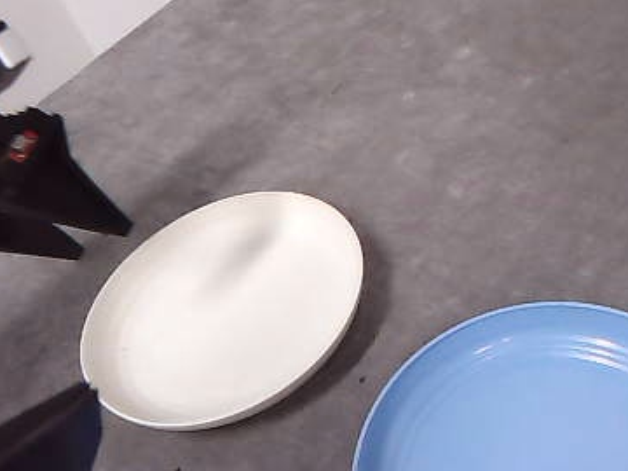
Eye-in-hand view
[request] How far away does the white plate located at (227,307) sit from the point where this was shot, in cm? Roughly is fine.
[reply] Approximately 57 centimetres
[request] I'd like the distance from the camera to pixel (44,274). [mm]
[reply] Approximately 670 millimetres
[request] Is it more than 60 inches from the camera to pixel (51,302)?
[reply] Nope
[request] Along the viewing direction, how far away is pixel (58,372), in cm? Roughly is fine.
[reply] Approximately 58 centimetres
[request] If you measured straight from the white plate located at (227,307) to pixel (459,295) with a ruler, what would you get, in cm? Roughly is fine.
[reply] Approximately 17 centimetres
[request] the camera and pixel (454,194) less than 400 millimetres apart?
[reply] Nope
